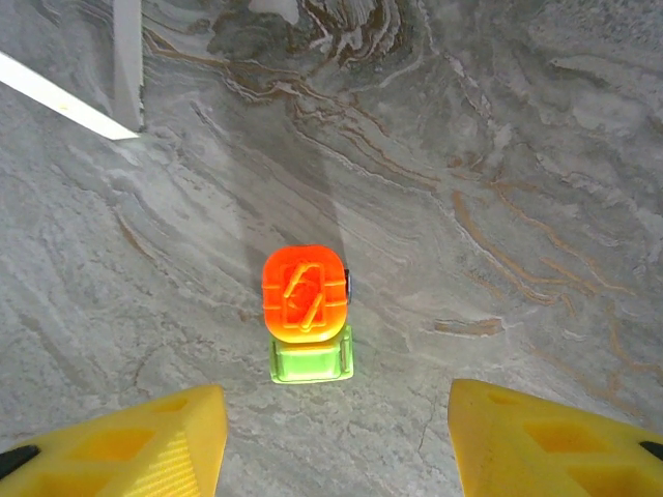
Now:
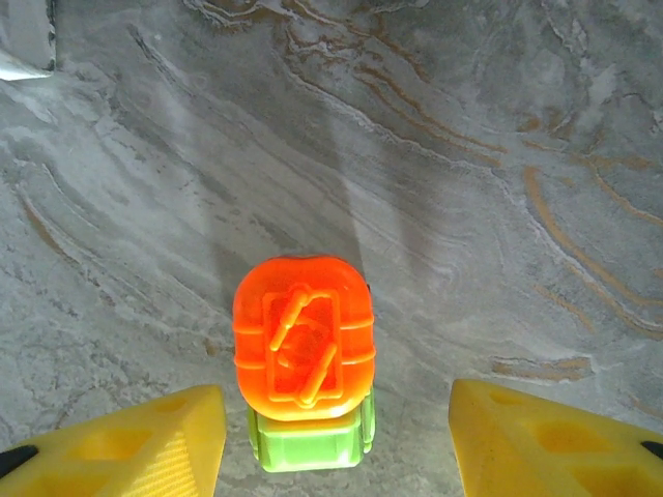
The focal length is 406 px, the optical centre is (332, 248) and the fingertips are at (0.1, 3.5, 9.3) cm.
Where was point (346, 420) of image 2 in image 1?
[330, 344]
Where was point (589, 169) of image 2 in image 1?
[496, 191]
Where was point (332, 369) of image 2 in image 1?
[320, 308]
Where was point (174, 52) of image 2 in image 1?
[220, 118]
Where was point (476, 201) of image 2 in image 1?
[421, 214]
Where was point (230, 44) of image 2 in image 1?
[258, 113]
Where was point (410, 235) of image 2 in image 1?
[377, 237]
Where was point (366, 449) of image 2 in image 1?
[346, 375]
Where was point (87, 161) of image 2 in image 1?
[161, 190]
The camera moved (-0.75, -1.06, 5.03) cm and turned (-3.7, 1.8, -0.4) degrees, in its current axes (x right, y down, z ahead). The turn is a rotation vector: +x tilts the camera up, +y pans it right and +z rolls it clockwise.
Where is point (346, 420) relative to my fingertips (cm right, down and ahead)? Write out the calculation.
Match in image 1: (330, 344)
Lens distortion: small
With the camera's turn undone = (330, 344) rotated by (3.7, -1.8, 0.4) degrees = (317, 317)
Disparity in y = 317 - 420 = -103 px
Pixels from centre = 317 - 248 = 69 px
Depth = (focal length × move down - pixels from centre × move ahead) / disparity = (406 × (-1.06) - 69 × 5.03) / (-103) = (-430.36 - 347.07) / (-103) = -777.43 / (-103) = 7.5 cm
Right of the camera = (x - centre x) × depth / focal length = (346 - 332) × 7.5 / 406 = 0.3 cm
Down from the camera = (y - centre y) × depth / focal length = (420 - 248) × 7.5 / 406 = 3.2 cm
Offset = (right, down, depth) - fingertips = (0.3, 3.2, 7.5) - (0.1, 3.5, 9.3) = (0.2, -0.3, -1.8) cm
Between the fingers? maybe
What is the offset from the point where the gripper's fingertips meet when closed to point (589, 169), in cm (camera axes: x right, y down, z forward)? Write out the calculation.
Match in image 1: (496, 191)
Lens distortion: small
With the camera's turn undone = (496, 191) rotated by (3.7, -1.8, 0.4) degrees = (484, 166)
Disparity in x = 484 - 589 = -105 px
Pixels from centre = 484 - 332 = 152 px
Depth = (focal length × move right - pixels from centre × move ahead) / disparity = (406 × (-0.75) - 152 × 5.03) / (-105) = (-304.5 - 764.56) / (-105) = -1069.06 / (-105) = 10.2 cm
Right of the camera = (x - centre x) × depth / focal length = (589 - 332) × 10.2 / 406 = 6.5 cm
Down from the camera = (y - centre y) × depth / focal length = (169 - 248) × 10.2 / 406 = -2.0 cm
Offset = (right, down, depth) - fingertips = (6.5, -2.0, 10.2) - (0.1, 3.5, 9.3) = (6.4, -5.5, 0.9) cm
Between the fingers? no
